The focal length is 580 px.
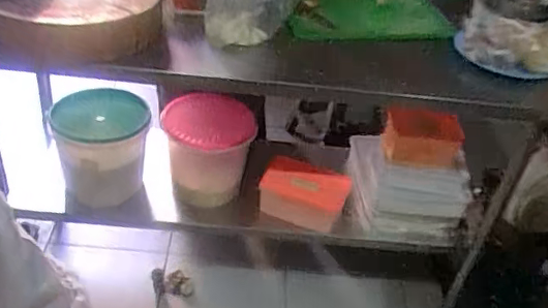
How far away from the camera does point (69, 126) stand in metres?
1.500

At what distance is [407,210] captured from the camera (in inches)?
64.54

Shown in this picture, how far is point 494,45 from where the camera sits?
4.725ft

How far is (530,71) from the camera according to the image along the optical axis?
1.363m

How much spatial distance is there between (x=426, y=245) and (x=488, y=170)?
28.9cm

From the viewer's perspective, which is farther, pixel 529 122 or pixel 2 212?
pixel 529 122

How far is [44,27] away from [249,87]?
434mm

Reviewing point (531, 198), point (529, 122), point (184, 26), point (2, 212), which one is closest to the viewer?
point (2, 212)

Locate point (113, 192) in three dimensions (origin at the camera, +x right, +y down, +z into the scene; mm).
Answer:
(-435, 105, 1557)

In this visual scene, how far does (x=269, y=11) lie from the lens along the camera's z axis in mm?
1228

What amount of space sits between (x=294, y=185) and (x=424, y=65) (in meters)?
0.501

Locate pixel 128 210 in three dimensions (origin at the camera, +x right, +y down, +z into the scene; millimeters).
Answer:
(-397, 154, 1576)

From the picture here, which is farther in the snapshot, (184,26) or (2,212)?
(184,26)

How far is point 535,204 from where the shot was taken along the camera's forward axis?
2.102 metres

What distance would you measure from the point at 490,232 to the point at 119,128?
110.1cm

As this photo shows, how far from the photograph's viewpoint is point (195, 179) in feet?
5.623

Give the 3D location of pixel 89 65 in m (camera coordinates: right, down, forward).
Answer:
(-0.380, -0.182, 1.186)

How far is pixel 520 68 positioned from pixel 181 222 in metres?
0.979

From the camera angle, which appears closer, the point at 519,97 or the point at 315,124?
the point at 519,97

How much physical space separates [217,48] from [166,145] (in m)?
0.422

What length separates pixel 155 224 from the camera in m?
1.605

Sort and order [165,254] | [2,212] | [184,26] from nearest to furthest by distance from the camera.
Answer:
[2,212] < [184,26] < [165,254]

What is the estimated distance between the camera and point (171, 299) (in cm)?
178.2
